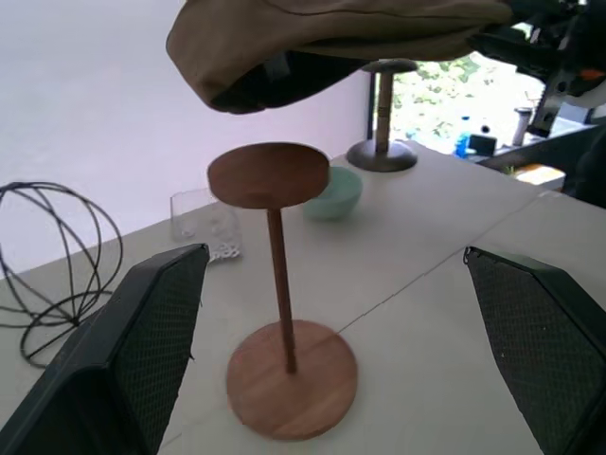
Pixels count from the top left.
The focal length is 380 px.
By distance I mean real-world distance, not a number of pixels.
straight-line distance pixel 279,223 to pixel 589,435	260 mm.
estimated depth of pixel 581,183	740 mm.
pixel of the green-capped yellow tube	Can't see any green-capped yellow tube.
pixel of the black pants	No black pants in this image.
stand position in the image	281,275
